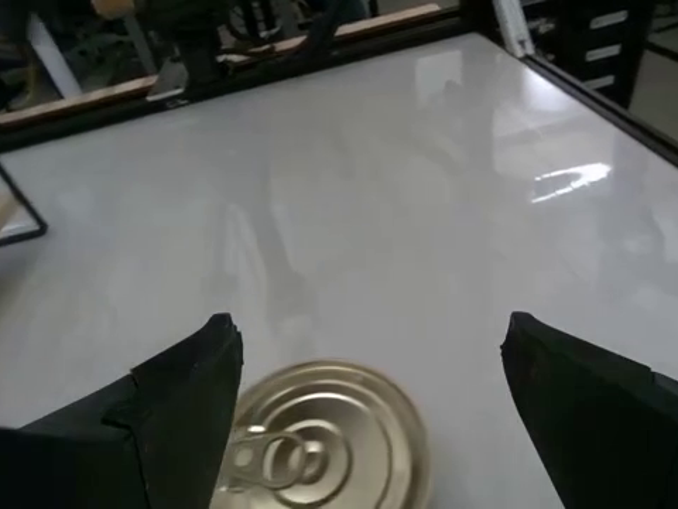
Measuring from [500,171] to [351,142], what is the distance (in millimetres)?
147

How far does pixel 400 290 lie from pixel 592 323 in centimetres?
10.6

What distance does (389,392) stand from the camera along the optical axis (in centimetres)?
18.2

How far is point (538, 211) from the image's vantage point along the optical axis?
317mm

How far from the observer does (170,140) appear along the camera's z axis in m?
0.524

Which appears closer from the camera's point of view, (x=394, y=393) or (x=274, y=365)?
(x=394, y=393)

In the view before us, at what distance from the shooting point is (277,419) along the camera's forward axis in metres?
0.183

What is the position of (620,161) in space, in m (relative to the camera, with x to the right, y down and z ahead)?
(0.209, -0.068, 0.342)

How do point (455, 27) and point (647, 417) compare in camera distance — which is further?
point (455, 27)

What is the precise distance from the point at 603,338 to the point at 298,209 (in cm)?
23.1

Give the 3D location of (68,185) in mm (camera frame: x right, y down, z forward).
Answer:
(-293, -74, 485)

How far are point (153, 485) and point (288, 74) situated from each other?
597mm

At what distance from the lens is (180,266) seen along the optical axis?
1.125 ft

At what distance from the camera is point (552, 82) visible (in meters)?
0.461

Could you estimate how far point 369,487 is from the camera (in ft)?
0.505

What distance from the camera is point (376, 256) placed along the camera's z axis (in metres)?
0.312

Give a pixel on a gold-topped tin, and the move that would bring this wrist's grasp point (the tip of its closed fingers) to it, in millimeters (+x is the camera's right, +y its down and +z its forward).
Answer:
(324, 451), offset (-13, 53, 59)

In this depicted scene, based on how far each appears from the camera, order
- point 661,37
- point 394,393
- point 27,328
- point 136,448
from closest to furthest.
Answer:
point 136,448 → point 394,393 → point 27,328 → point 661,37
